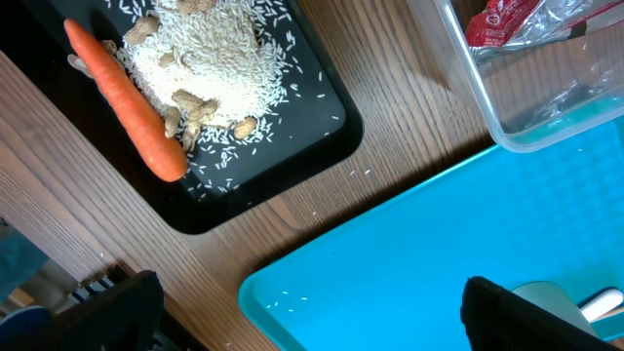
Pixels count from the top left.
closer to camera (the point at (x=541, y=89) vs the point at (x=360, y=336)): The point at (x=541, y=89)
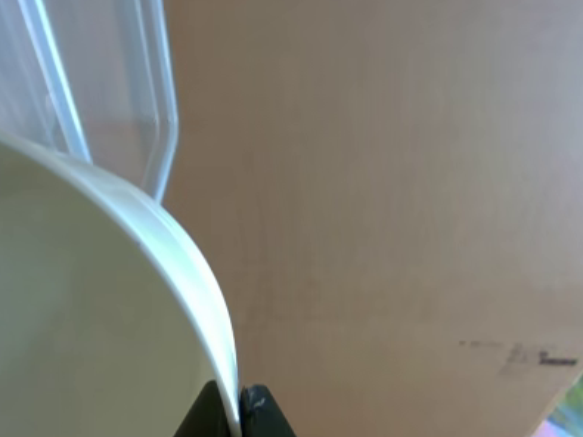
closer to camera (the point at (x=253, y=254) vs the point at (x=416, y=112)): The point at (x=416, y=112)
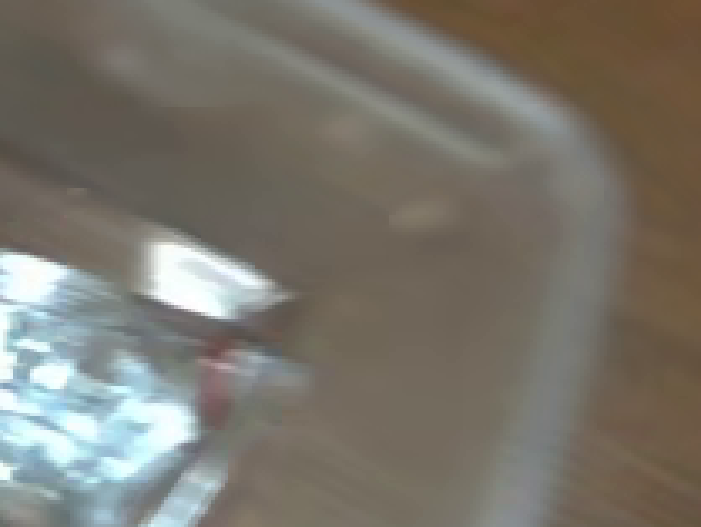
closer to camera (the point at (x=316, y=135) vs the point at (x=682, y=209)): The point at (x=316, y=135)
